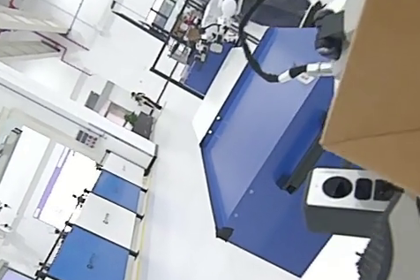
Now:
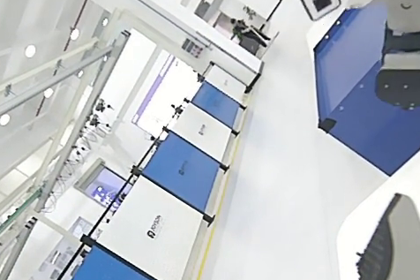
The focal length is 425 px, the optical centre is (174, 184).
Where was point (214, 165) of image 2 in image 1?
[124, 253]
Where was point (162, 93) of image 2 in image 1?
[62, 185]
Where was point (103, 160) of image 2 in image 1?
[6, 261]
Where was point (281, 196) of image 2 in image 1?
[194, 277]
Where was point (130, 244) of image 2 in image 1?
out of view
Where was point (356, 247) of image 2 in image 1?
out of view
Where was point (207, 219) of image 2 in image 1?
out of view
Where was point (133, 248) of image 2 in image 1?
out of view
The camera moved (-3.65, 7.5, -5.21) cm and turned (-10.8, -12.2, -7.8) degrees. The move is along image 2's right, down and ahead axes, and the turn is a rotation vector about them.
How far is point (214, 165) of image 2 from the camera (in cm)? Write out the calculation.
Match in image 1: (124, 253)
Lens distortion: small
Without the rotation = (124, 253) rotated by (10.8, 12.2, 7.8) degrees = (212, 171)
Parallax in y = 171 - 165 = 6 px, too small to triangulate
Depth by eye ≈ 587.7 cm
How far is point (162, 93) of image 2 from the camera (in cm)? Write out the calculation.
Match in image 1: (62, 185)
Lens distortion: small
Without the rotation = (62, 185) rotated by (10.8, 12.2, 7.8) degrees = (160, 96)
Parallax in y = 96 - 93 = 3 px, too small to triangulate
Depth by eye ≈ 725.5 cm
